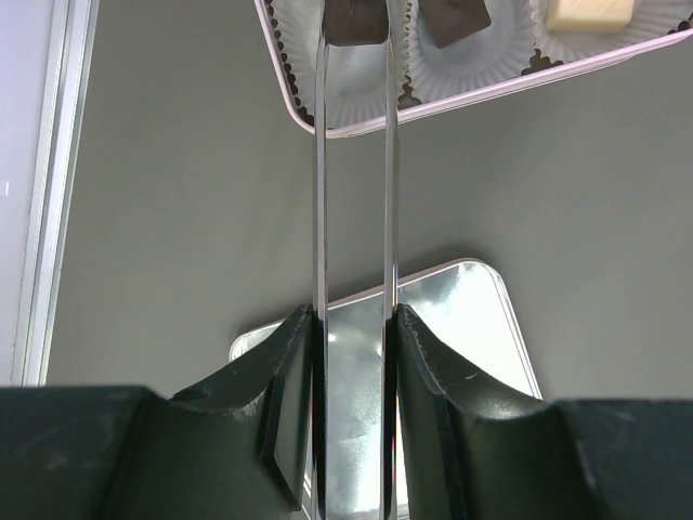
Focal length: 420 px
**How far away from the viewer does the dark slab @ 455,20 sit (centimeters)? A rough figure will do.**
20

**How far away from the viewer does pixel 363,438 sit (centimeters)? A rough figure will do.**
30

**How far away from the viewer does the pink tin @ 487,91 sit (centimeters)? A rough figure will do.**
18

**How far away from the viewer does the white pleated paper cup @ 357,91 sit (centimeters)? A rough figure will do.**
23

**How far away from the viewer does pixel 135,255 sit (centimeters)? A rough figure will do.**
29

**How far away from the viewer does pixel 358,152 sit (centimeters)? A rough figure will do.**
25

